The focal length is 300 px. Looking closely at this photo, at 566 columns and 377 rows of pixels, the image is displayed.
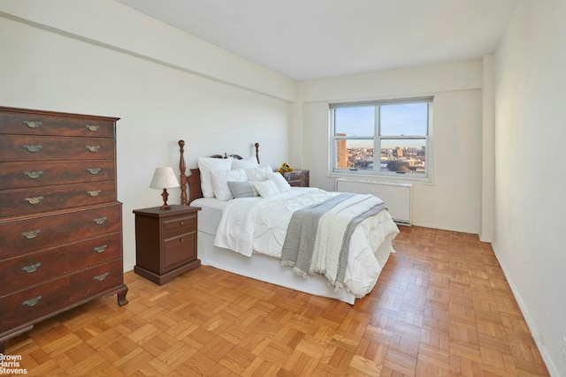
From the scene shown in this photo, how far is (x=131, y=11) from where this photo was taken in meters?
2.78

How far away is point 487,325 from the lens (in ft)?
6.86

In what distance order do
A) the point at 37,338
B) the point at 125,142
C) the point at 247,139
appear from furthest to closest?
the point at 247,139 → the point at 125,142 → the point at 37,338

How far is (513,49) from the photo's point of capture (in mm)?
2773

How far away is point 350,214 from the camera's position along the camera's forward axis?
8.75 ft

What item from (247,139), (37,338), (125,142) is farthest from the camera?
(247,139)

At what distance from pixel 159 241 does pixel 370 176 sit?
12.7ft

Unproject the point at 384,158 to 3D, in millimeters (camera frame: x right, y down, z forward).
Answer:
(1807, -536, 5270)

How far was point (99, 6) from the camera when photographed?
2537 mm

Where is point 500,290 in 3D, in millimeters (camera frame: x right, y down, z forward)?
(1931, 905, 2627)

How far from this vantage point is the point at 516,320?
2.15 metres

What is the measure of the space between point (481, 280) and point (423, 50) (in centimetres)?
289

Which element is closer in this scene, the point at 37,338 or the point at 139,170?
the point at 37,338

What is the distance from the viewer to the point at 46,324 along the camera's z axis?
6.84 ft

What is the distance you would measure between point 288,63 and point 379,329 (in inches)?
148

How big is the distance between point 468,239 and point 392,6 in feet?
10.6

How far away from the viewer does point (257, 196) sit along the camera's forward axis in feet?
11.5

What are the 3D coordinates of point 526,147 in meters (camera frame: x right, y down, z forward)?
(1.87, -0.31, 2.26)

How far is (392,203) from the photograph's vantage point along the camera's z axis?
487 cm

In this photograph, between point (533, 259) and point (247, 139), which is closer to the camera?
point (533, 259)

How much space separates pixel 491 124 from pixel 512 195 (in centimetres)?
166

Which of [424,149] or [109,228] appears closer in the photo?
[109,228]

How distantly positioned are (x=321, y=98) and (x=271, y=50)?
5.89ft
